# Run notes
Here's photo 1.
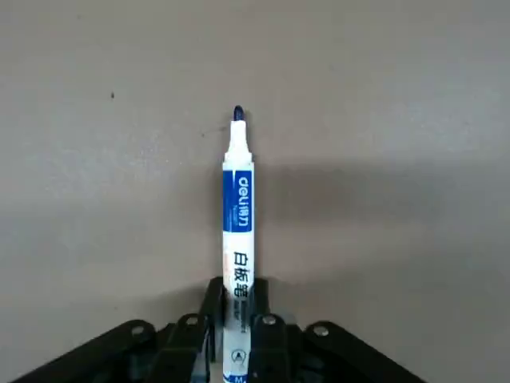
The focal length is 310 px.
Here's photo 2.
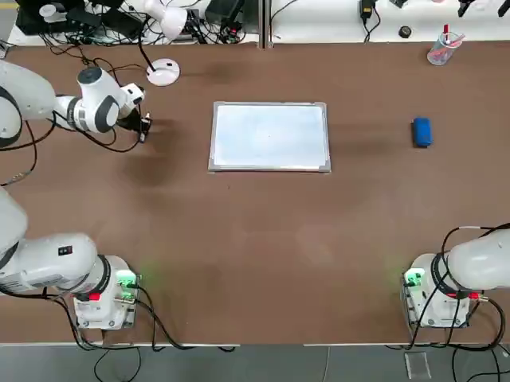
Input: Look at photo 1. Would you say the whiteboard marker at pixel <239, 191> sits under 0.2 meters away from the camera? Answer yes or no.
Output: Yes
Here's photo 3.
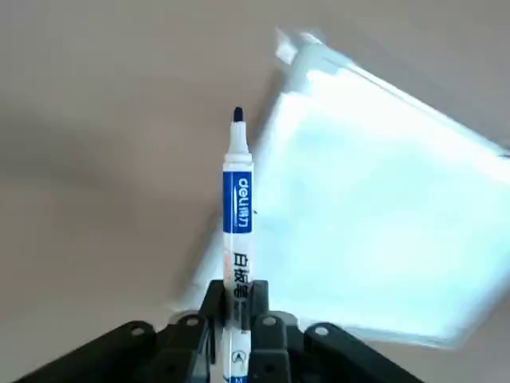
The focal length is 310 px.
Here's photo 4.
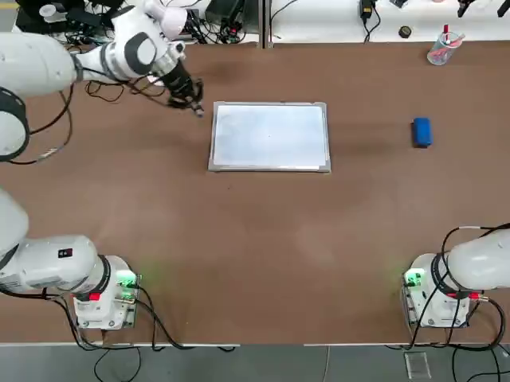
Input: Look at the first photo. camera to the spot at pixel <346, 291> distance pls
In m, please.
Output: 0.157 meters
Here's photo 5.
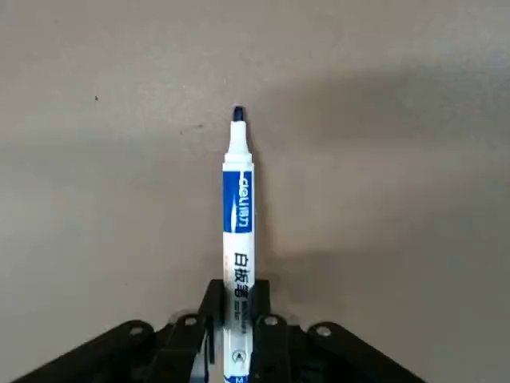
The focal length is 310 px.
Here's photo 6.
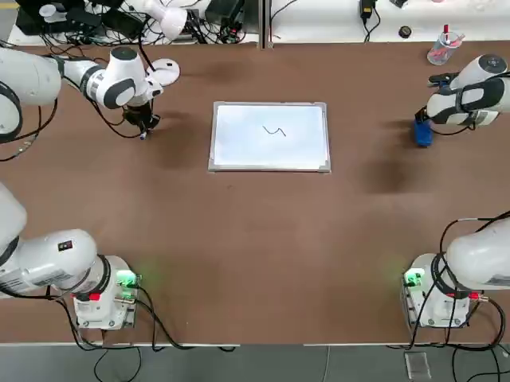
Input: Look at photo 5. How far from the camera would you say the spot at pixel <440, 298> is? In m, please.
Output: 0.151 meters
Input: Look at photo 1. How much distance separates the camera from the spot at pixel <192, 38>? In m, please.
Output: 0.151 meters
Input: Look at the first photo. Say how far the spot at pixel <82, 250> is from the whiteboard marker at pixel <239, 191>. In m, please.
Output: 0.085 meters
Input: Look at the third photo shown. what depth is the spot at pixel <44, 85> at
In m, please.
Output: 0.219 meters
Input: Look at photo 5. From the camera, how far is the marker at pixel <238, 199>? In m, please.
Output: 0.143 meters
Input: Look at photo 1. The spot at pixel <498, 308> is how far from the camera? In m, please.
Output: 0.159 meters
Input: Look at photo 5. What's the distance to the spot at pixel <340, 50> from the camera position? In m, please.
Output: 0.132 meters
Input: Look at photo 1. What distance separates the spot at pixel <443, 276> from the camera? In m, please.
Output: 0.158 meters
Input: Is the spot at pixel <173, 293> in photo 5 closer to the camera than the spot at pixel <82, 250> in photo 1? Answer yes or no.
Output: No
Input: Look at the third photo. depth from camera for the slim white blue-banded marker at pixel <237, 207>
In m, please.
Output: 0.139 meters
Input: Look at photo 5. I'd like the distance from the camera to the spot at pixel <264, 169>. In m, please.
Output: 0.150 meters
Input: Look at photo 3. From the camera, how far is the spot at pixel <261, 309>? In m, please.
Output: 0.119 meters
